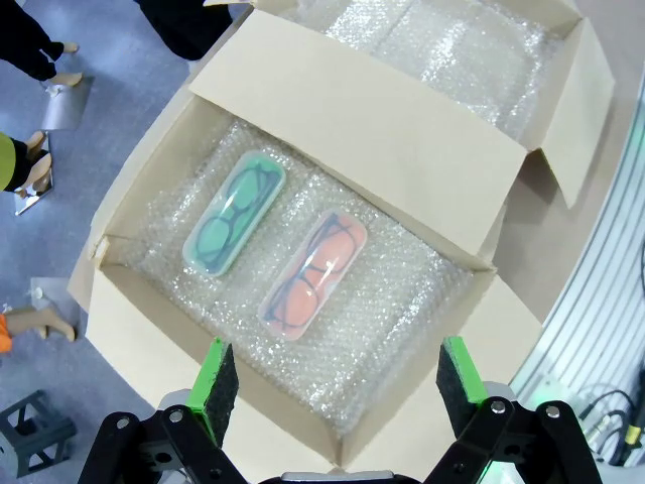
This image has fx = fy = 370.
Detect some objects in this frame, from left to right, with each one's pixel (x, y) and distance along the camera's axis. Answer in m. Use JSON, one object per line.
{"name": "green glasses case", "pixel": [256, 180], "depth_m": 0.420}
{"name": "clear bubble wrap", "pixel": [398, 288], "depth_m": 0.428}
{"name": "open cardboard box", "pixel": [420, 157], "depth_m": 0.342}
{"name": "clear bubble wrap", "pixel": [491, 61], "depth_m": 0.426}
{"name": "open cardboard box", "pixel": [564, 130], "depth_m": 0.345}

